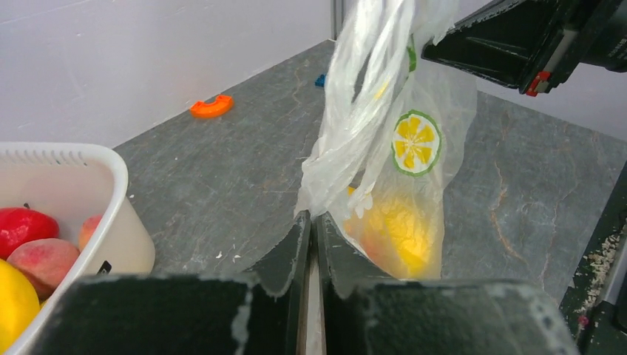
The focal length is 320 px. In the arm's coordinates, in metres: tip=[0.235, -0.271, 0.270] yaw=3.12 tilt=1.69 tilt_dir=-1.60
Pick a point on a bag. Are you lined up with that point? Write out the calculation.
Bag: at (410, 160)
Spot straight below the gripper: (314, 218)
Error right in the picture ≈ 0.082 m
Error up in the picture ≈ 0.130 m
Picture right, in the arm's axes = (cos(yaw), sin(yaw)) = (cos(3.12), sin(3.12)) = (-1.000, 0.022)
Picture up, in the arm's axes = (-sin(yaw), cos(yaw)) = (-0.022, -1.000)
Move = error right × picture right + error up × picture up = 0.082 × (-1.000, 0.022) + 0.130 × (-0.022, -1.000) = (-0.085, -0.128) m
New position = tip + move = (0.235, -0.271) + (-0.085, -0.128) = (0.150, -0.399) m
Distance to move = √((-0.085)² + (-0.128)²) = 0.154 m
Lined up (within 0.02 m)? 0.154 ≥ 0.02, so no
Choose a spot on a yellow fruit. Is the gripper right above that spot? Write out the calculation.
Yellow fruit: at (18, 295)
Spot straight below the gripper: (314, 218)
Error right in the picture ≈ -0.310 m
Error up in the picture ≈ 0.056 m (as if seen from straight overhead; perspective puts the point's pixel below the landing spot)
Picture right, in the arm's axes = (cos(yaw), sin(yaw)) = (cos(3.12), sin(3.12)) = (-1.000, 0.022)
Picture up, in the arm's axes = (-sin(yaw), cos(yaw)) = (-0.022, -1.000)
Move = error right × picture right + error up × picture up = -0.310 × (-1.000, 0.022) + 0.056 × (-0.022, -1.000) = (0.309, -0.063) m
New position = tip + move = (0.235, -0.271) + (0.309, -0.063) = (0.544, -0.334) m
Distance to move = √(0.309² + (-0.063)²) = 0.315 m
Lined up (within 0.02 m)? 0.315 ≥ 0.02, so no
